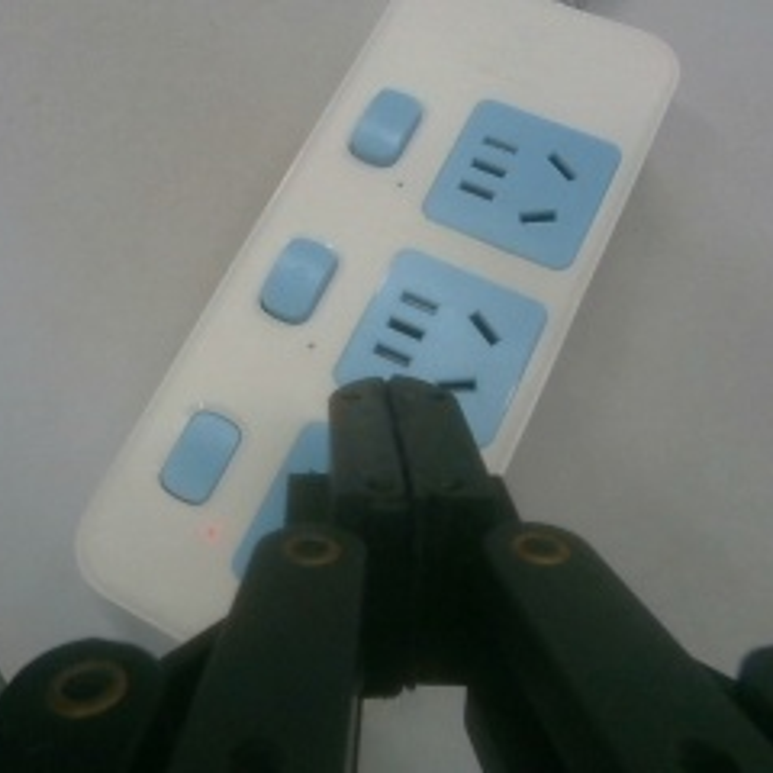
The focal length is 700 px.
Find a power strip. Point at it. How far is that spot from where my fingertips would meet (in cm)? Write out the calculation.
Where the fingertips would meet: pixel (379, 427), depth ≈ 11.2 cm
Power strip: pixel (449, 262), depth ≈ 14.7 cm
Ahead = object depth - fingertip depth = 14.7 - 11.2 = 3.5 cm
Right of the fingertips ≈ 1.7 cm
Down from the fingertips ≈ -3.2 cm
Distance = sqrt(ahead^2 + right^2 + down^2) = sqrt(3.5^2 + 1.7^2 + (-3.2)^2) = 5.0 cm
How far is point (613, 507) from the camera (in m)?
0.158
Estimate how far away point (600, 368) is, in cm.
16.7
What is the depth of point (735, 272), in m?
0.171
